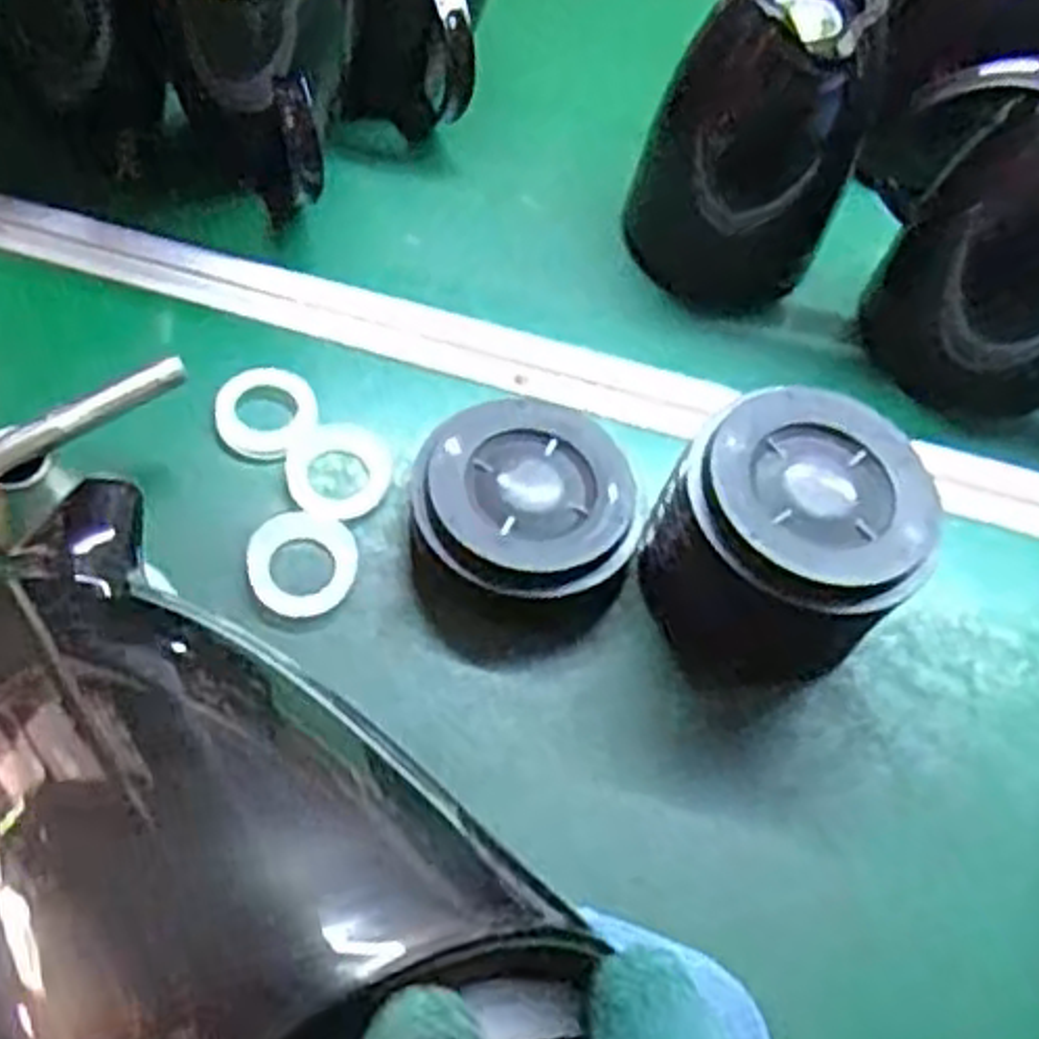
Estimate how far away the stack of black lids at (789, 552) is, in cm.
61.3
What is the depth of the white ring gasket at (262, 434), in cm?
70.0
